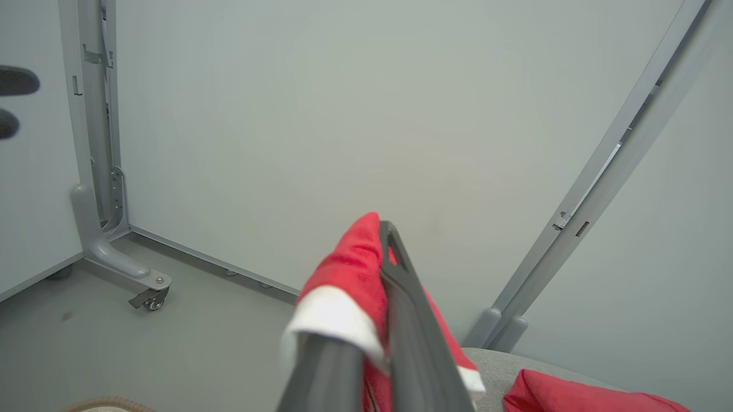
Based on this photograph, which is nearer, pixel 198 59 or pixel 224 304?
pixel 198 59

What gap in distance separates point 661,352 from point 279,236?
0.946 meters

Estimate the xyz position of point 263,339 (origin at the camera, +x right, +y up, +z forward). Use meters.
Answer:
(-0.246, -0.322, 0.663)

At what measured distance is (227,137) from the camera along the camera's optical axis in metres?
0.604

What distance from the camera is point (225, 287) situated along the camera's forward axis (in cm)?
76.7

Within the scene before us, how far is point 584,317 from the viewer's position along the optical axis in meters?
0.621

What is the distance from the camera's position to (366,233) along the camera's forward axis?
3.65 inches

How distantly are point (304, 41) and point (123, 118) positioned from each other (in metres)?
0.476

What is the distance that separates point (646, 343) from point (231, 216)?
3.366 ft

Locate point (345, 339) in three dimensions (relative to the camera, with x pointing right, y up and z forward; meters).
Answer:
(-0.005, -0.030, 0.063)

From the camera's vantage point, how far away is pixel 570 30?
43.7cm

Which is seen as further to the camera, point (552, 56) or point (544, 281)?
point (544, 281)

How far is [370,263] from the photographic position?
8.0 centimetres

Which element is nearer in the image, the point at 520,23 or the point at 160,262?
the point at 520,23

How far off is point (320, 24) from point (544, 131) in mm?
446

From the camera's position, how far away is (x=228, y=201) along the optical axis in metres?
0.664

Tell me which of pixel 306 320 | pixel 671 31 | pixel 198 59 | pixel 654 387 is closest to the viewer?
pixel 306 320

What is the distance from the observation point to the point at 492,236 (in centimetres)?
59.1

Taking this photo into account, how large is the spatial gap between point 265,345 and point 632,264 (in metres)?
0.819

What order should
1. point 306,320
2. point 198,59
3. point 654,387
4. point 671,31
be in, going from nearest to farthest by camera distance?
point 306,320, point 671,31, point 198,59, point 654,387

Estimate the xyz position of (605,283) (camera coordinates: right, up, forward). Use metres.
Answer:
(0.512, -0.169, 0.584)

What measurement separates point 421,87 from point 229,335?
682 mm

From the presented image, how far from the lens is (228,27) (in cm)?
51.3
